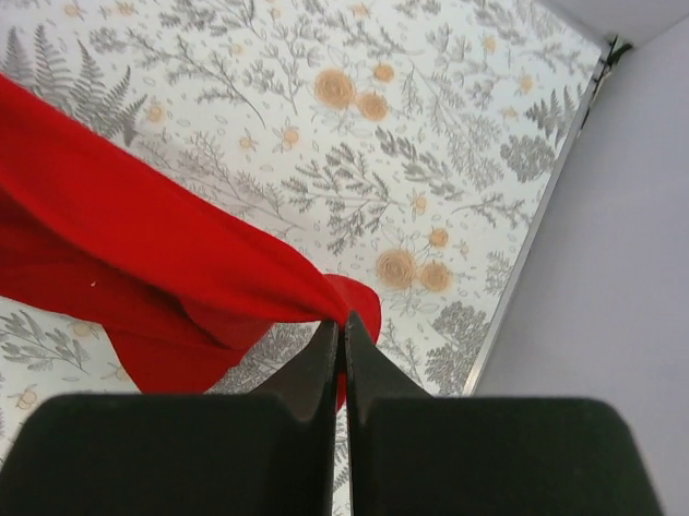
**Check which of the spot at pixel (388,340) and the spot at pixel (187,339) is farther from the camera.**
the spot at pixel (388,340)

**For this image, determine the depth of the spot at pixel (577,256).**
41.7 cm

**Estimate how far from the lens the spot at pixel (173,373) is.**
33.2 cm

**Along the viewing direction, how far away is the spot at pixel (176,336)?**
32.0 cm

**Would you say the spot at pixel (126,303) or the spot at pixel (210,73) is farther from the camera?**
the spot at pixel (210,73)

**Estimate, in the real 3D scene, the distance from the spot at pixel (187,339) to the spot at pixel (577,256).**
36.4 cm

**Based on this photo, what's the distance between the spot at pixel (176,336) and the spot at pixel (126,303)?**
4.3 cm

